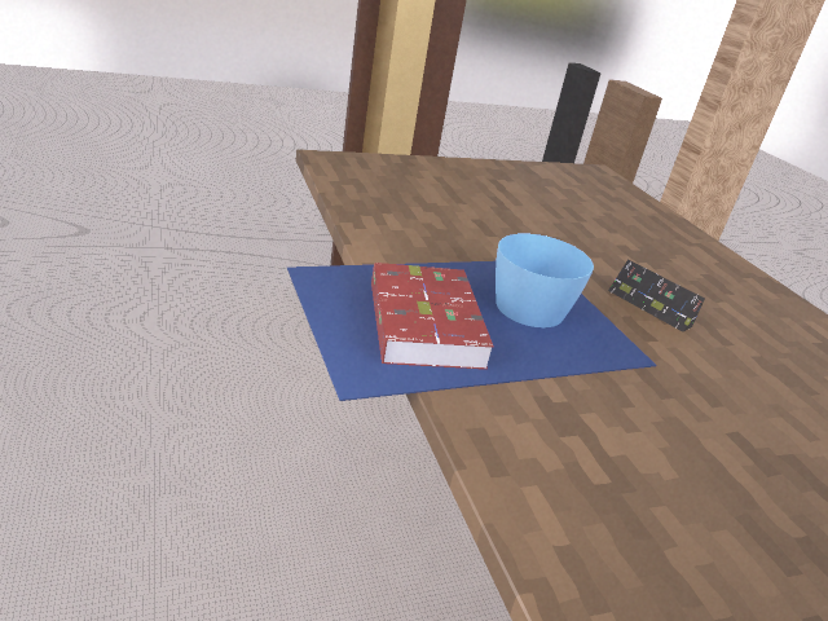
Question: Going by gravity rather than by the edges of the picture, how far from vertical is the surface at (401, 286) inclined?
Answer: roughly 90 degrees

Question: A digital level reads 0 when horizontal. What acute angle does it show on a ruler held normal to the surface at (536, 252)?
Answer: roughly 9 degrees

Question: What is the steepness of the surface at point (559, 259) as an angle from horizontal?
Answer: roughly 81 degrees

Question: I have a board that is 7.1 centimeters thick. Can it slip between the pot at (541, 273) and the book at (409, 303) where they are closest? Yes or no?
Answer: no

